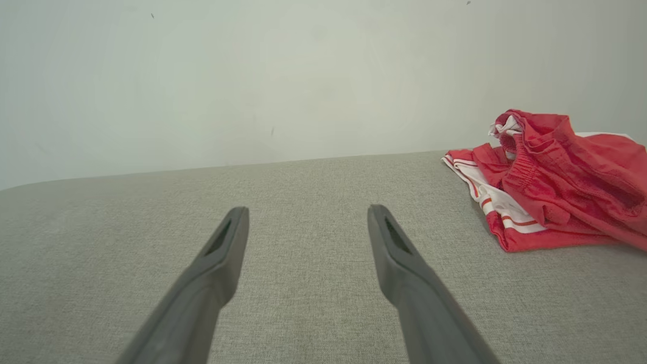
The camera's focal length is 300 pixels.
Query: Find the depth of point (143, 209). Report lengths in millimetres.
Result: 366 mm.
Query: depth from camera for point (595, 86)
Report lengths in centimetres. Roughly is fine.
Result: 59 cm.
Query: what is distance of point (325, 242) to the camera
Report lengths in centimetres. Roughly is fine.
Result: 28 cm.
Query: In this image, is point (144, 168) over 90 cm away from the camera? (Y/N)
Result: N.
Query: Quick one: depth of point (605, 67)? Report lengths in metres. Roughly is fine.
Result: 0.58 m.
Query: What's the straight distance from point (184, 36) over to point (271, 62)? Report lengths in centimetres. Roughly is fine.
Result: 17 cm.
